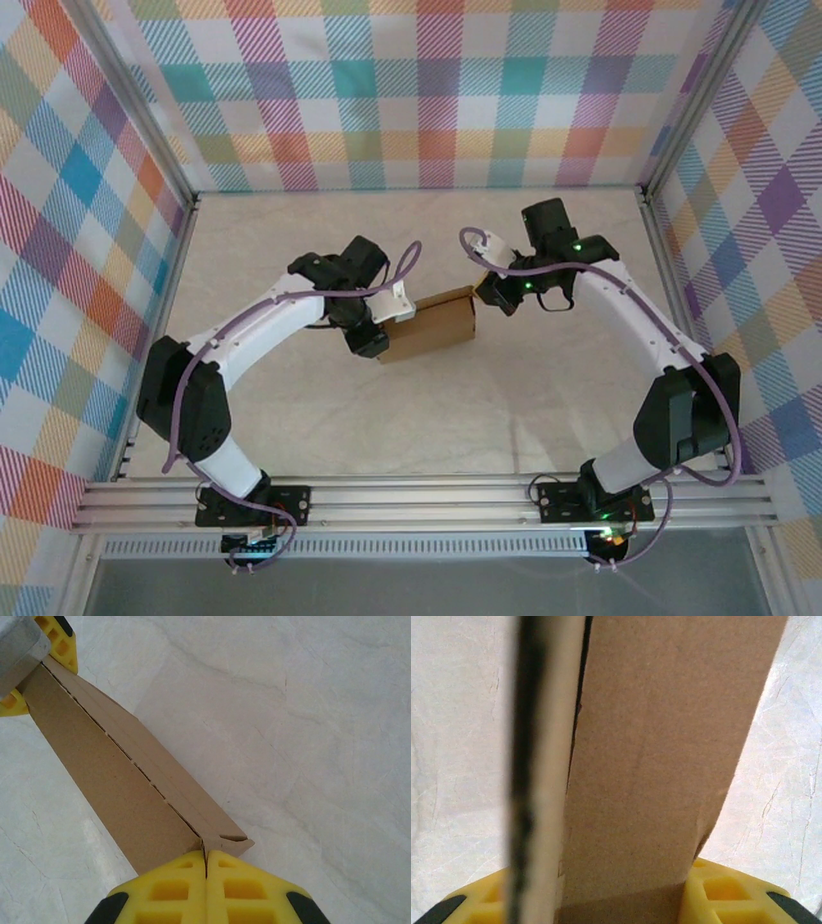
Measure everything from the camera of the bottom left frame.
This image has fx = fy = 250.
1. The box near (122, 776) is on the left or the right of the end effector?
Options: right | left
left
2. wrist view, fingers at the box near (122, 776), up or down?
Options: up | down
up
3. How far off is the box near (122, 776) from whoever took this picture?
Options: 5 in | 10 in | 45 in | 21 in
5 in
